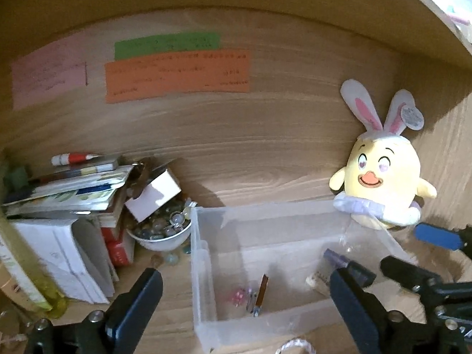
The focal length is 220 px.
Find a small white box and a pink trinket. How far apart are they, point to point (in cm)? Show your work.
Small white box: pixel (153, 199), depth ~ 26.6 cm
Pink trinket: pixel (239, 296), depth ~ 26.4 cm
Offset in the image plane ~ 16.5 cm
Depth offset = 26.6 - 26.4 = 0.2 cm
Straight-line distance = sqrt(offset in the image plane**2 + depth offset**2) = sqrt(16.5**2 + 0.2**2) = 16.5 cm
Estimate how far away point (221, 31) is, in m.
0.228
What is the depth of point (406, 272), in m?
0.126
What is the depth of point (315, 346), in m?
0.209
